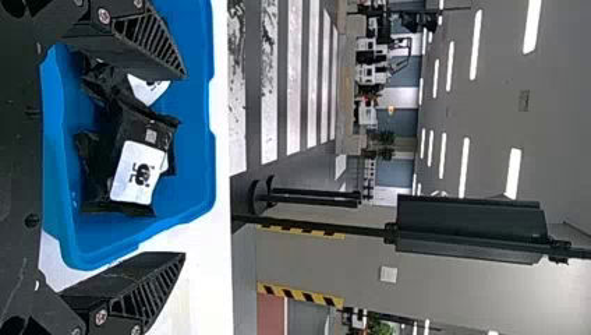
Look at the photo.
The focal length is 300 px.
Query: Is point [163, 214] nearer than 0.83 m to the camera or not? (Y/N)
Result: Y
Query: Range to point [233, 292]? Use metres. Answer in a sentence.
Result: In this image, the depth of point [233, 292] is roughly 2.37 m.
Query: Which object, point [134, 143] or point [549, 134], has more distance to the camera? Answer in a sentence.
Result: Comparing point [549, 134] and point [134, 143], the more distant object is point [549, 134].
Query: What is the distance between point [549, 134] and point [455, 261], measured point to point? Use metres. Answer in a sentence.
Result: The vector from point [549, 134] to point [455, 261] has a length of 1.94 m.
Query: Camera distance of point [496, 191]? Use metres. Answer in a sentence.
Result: Along the camera's viewing axis, point [496, 191] is 4.27 m out.
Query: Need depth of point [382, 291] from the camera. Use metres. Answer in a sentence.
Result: The picture puts point [382, 291] at a depth of 2.46 m.
